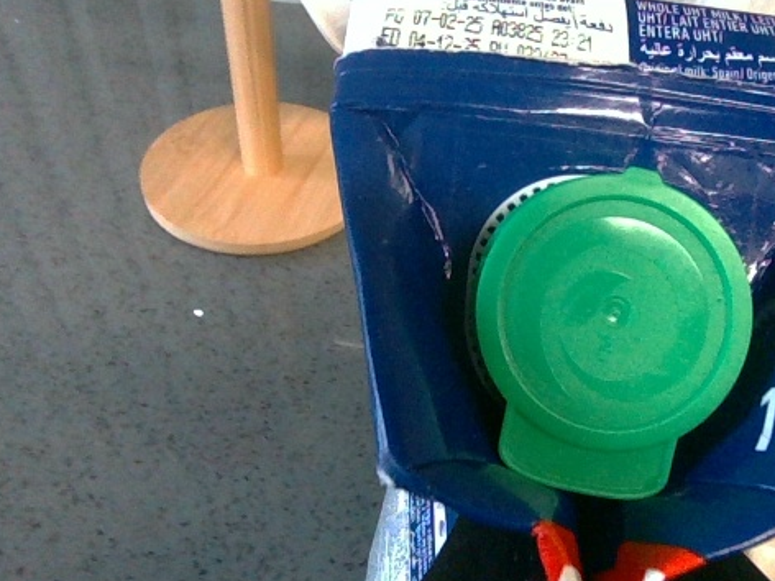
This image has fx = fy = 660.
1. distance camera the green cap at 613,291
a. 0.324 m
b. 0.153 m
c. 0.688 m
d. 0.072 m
d.
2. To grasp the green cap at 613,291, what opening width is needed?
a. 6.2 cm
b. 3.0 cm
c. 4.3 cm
b.
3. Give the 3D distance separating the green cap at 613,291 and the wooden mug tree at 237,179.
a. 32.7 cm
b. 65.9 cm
a.
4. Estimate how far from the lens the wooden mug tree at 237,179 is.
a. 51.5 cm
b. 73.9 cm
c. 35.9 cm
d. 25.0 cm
c.
